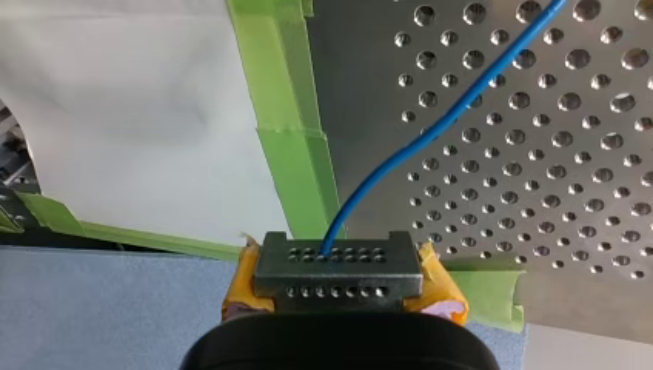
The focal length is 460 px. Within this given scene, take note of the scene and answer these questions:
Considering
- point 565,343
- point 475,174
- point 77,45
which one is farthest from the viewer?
point 565,343

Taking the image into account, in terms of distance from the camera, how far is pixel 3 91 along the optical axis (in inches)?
14.60

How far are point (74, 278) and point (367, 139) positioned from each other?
1.238 ft

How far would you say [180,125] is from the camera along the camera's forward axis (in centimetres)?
30.2

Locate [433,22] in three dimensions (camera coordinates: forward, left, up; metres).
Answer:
(0.198, -0.045, 0.075)

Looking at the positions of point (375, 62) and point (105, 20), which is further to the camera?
point (105, 20)

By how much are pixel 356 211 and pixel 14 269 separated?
0.40 metres

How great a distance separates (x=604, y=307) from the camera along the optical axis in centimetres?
29.0

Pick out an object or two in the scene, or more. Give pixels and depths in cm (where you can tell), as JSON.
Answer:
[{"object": "blue cable", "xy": [422, 137]}, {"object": "perforated bench", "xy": [541, 154], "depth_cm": 22.9}]

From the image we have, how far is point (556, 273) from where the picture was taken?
0.28 meters

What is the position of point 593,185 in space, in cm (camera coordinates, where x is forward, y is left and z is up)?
(23.0, -13.1, 0.6)

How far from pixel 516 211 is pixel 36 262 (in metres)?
0.47

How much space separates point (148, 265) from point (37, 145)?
142 millimetres

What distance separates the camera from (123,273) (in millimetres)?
461

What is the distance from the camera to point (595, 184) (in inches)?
9.00

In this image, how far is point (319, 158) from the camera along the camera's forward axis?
0.28m

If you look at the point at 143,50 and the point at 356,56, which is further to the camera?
the point at 143,50

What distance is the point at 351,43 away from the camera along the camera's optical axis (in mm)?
217
